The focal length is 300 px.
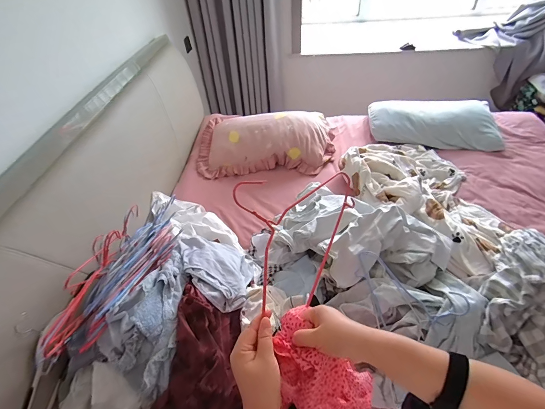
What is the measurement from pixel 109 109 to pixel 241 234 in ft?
2.951

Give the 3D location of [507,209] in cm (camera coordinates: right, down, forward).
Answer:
(101.8, 2.0, 128.7)

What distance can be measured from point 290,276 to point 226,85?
197.7 centimetres

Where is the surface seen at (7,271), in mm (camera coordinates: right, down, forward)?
(-811, 205, 911)

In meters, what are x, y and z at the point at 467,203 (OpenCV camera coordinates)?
(0.852, -0.003, 1.300)

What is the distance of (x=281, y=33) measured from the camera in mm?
2261

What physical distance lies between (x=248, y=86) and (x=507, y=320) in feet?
7.488

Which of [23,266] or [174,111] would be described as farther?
[174,111]

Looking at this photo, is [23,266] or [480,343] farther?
[23,266]

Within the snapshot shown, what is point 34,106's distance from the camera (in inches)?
53.60

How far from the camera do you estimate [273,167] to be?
4.983ft

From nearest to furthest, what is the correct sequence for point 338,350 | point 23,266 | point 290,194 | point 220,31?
1. point 338,350
2. point 23,266
3. point 290,194
4. point 220,31

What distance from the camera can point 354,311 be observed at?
0.851m

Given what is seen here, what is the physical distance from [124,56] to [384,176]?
1469 mm

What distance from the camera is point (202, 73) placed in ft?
7.966

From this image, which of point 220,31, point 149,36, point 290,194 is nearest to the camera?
point 290,194

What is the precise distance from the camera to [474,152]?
1.586 meters

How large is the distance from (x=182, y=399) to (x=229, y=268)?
0.340 metres

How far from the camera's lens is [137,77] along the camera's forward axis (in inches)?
57.85

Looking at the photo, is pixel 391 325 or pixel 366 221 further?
pixel 366 221

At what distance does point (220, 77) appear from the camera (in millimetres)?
2466

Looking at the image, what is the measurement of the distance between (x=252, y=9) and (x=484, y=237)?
2.049 m

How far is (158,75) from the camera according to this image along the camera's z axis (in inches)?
66.97
